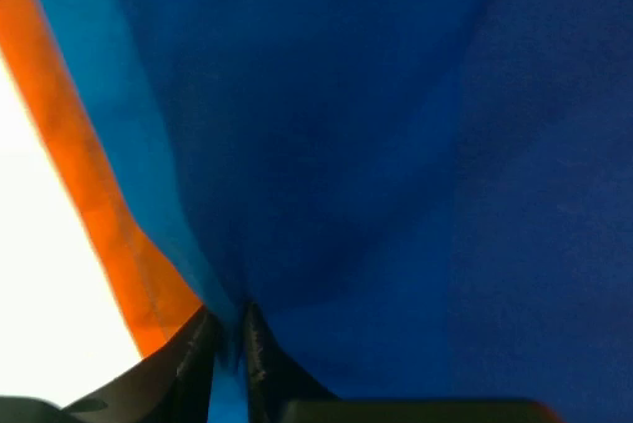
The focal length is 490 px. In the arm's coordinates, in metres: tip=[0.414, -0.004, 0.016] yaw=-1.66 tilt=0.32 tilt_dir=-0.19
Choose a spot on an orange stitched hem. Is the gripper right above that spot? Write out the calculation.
Orange stitched hem: at (155, 298)
Spot straight below the gripper: (230, 311)
Gap right in the picture ≈ -0.022 m
Gap up in the picture ≈ 0.003 m
Picture right, in the arm's axes = (cos(yaw), sin(yaw)) = (cos(-1.66), sin(-1.66)) = (-0.089, -0.996)
Picture up, in the arm's axes = (-sin(yaw), cos(yaw)) = (0.996, -0.089)
Move = gap right × picture right + gap up × picture up = -0.022 × (-0.089, -0.996) + 0.003 × (0.996, -0.089) = (0.005, 0.022) m
Target = tip + move = (0.414, -0.004) + (0.005, 0.022) = (0.419, 0.018) m
Length of the move = √(0.005² + 0.022²) = 0.023 m
Lined up (within 0.02 m)? 0.023 ≥ 0.02, so no
